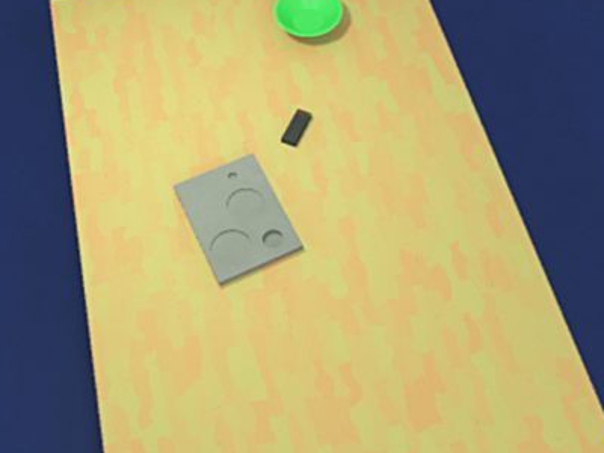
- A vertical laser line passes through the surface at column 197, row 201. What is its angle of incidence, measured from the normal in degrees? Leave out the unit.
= 0
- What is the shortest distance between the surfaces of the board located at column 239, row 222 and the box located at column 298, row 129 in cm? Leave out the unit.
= 4.5
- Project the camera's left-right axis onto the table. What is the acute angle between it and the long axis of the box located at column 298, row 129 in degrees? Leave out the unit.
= 66
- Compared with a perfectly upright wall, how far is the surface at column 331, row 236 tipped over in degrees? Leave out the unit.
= 90
